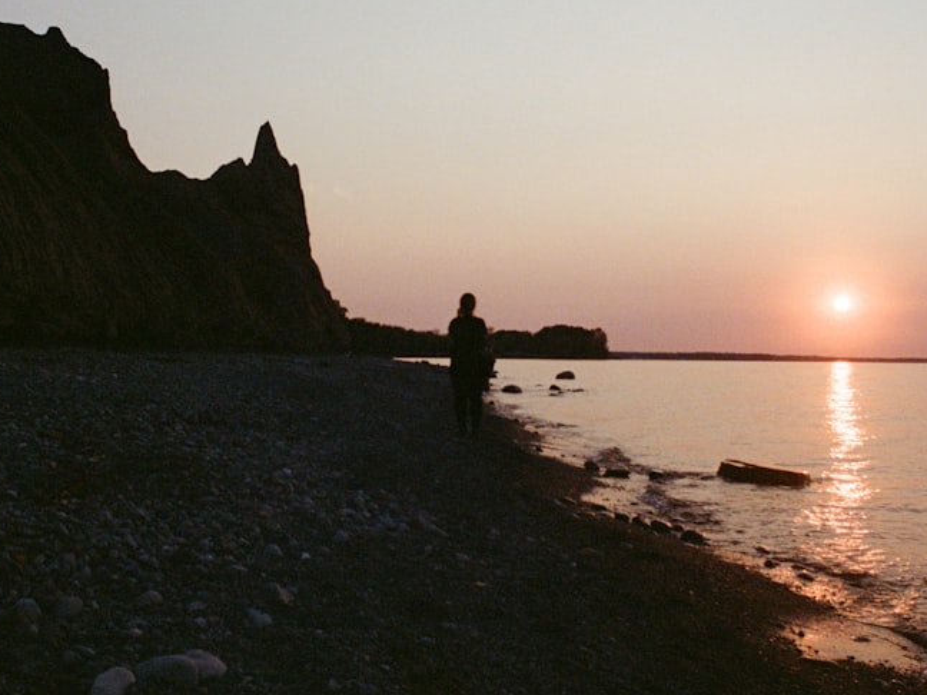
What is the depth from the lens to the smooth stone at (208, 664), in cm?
635.5
